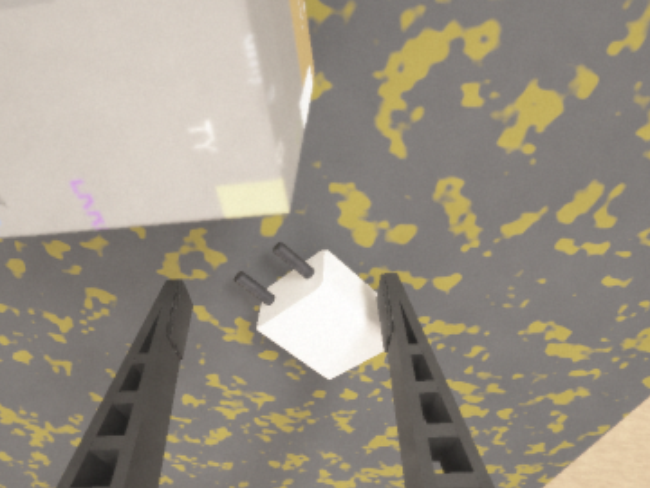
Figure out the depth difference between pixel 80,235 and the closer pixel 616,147 27 mm more distance.
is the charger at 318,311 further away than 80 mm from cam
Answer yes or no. yes
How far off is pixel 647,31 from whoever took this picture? About 104 mm from the camera.
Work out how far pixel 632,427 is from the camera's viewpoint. Estimated at 1836 mm.
